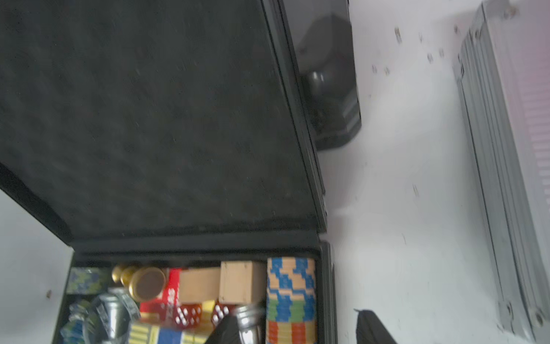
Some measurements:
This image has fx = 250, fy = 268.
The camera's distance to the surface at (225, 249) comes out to 197 mm.
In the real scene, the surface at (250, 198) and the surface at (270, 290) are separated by 64 mm, point to point.
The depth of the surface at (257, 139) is 140 mm.
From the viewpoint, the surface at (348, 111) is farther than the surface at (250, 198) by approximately 27 mm.
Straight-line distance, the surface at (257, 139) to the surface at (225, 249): 99 mm.
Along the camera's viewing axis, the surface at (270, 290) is 177 mm out.
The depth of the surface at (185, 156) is 156 mm.
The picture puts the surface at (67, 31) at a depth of 117 mm.
